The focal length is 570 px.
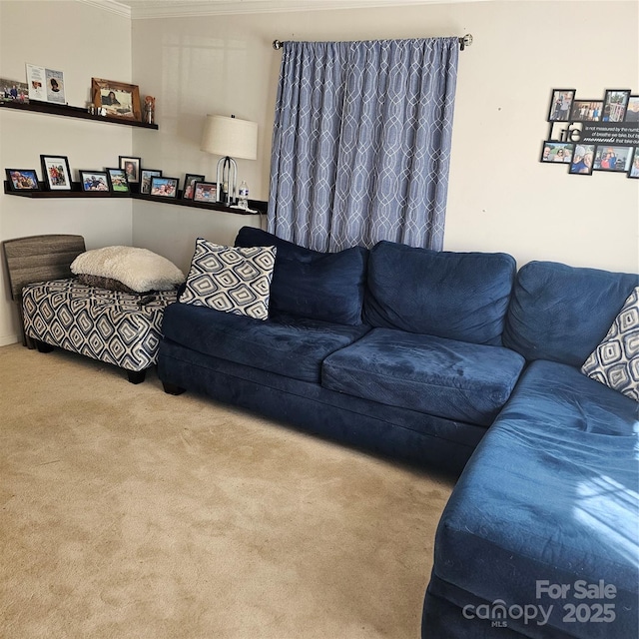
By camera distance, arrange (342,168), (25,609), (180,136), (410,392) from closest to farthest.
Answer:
(25,609), (410,392), (342,168), (180,136)

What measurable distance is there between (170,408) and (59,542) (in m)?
1.14

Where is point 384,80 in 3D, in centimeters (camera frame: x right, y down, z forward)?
(37, -137, 328)

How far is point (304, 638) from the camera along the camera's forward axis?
1.68m

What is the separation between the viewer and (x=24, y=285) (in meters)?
3.73

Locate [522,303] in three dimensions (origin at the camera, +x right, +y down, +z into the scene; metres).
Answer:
(1.03, -0.08, 2.90)

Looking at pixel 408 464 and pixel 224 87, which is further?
pixel 224 87

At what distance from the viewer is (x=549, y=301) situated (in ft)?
9.23

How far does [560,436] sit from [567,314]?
0.94 metres

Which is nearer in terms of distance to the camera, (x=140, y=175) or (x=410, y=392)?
(x=410, y=392)

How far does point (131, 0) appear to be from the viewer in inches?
153

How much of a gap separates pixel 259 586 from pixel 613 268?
2338 millimetres

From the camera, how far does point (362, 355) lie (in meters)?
2.67

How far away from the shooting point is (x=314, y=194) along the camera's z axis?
358 cm

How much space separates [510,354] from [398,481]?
854 millimetres

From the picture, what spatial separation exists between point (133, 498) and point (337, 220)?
2.02 meters

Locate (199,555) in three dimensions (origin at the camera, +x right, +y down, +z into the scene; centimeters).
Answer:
(-42, 82, 199)

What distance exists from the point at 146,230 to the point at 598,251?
126 inches

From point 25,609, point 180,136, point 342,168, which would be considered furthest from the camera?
point 180,136

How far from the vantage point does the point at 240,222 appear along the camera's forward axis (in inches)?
157

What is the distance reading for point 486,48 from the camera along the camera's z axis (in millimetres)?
3059

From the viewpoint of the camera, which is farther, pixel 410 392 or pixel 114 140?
pixel 114 140

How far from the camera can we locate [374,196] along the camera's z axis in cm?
339
